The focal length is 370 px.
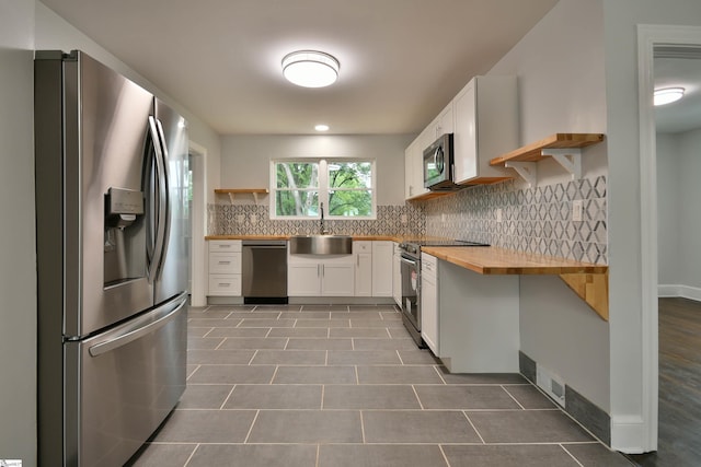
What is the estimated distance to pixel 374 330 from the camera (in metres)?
3.69

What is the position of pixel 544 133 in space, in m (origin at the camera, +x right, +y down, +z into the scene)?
(1.21, -0.62, 2.30)

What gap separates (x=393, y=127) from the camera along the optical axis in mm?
4980

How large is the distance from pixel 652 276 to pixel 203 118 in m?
4.61

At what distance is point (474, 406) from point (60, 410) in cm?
196

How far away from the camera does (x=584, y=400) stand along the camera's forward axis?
1.90 metres

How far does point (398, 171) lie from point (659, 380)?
379 centimetres

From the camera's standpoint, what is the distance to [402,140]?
17.8 feet

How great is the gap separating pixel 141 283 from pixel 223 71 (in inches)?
86.7

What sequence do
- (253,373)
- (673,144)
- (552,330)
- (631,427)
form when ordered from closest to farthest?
(631,427), (552,330), (253,373), (673,144)

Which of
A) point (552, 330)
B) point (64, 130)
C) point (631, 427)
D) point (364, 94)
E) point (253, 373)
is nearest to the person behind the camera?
point (64, 130)

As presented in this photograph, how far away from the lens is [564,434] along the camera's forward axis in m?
1.83

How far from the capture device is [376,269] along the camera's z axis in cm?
491

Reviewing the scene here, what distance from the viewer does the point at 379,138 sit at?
5.41 meters

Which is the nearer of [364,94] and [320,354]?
[320,354]

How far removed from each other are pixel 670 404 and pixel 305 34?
3217 mm

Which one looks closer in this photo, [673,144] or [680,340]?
[680,340]

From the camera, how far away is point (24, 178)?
1.29 m

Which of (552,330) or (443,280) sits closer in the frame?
(552,330)

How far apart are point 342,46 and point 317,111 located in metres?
1.55

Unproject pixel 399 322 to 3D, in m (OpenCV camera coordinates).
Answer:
(0.54, 0.98, 4.07)

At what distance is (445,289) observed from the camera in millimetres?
2633

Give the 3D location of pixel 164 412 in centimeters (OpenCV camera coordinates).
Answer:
(-95, 92, 189)
